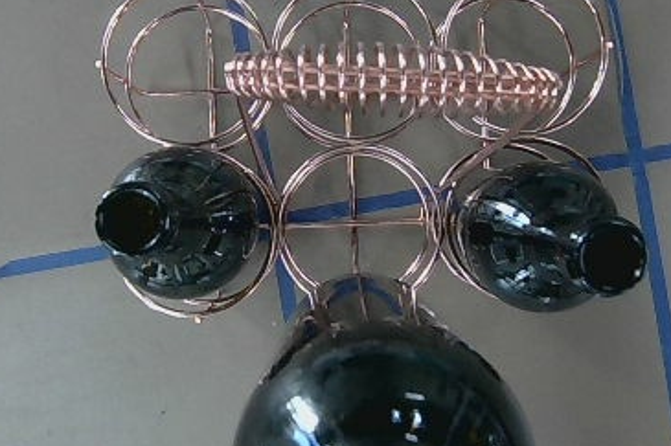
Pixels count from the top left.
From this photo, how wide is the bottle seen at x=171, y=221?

7.1 centimeters

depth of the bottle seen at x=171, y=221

29.8 centimeters

